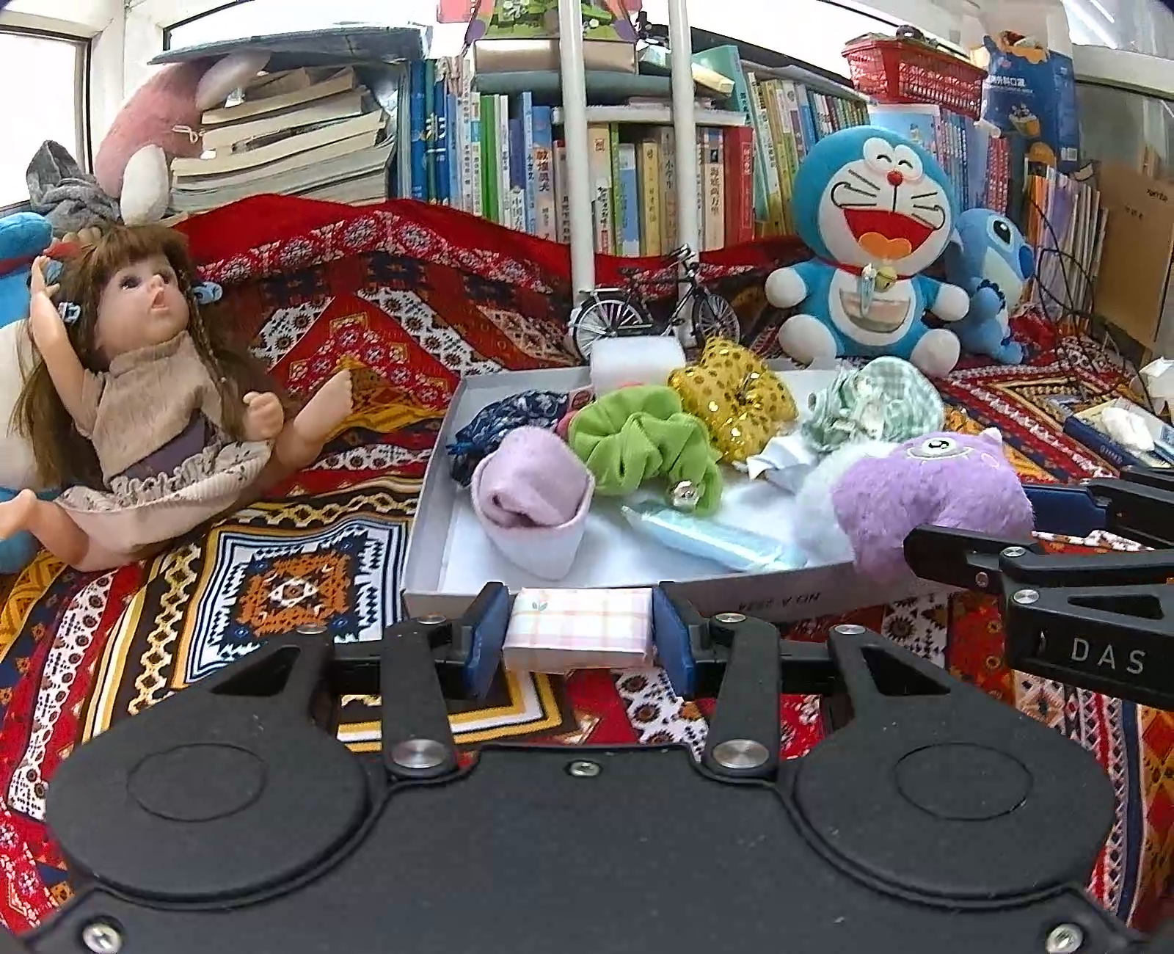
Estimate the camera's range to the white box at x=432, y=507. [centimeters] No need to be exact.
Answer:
roughly 26 cm
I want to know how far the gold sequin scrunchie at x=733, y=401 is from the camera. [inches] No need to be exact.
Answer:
roughly 13 in
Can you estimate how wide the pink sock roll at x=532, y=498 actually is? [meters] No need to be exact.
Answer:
roughly 0.06 m
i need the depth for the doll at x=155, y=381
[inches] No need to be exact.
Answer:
roughly 10 in
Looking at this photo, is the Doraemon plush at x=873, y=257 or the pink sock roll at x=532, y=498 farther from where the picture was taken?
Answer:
the Doraemon plush
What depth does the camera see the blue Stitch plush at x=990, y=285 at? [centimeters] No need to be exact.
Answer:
roughly 45 cm
